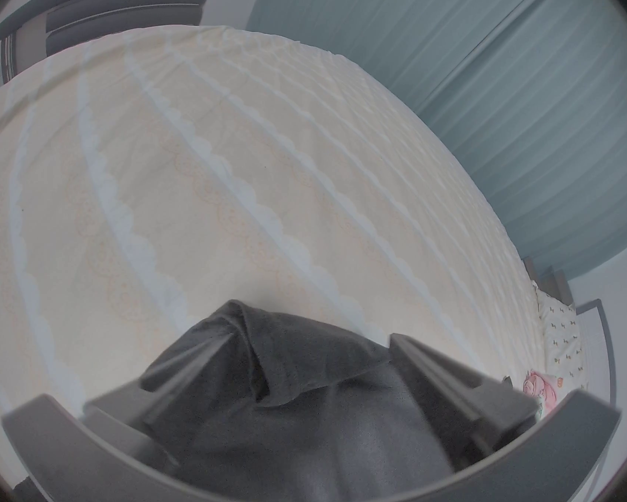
Q: Quick one: depth of the point at (x=405, y=316)? [inches]
A: 6.0 in.
Q: How far away does the point at (x=485, y=272) sit from the point where this was shot? [inches]
A: 11.8 in.
Q: Does the point at (x=245, y=107) or the point at (x=327, y=83) sit farther from the camera?
A: The point at (x=327, y=83).
Q: I need to know: is the point at (x=338, y=120) nearer the camera than the point at (x=272, y=221) is?
A: Nope.
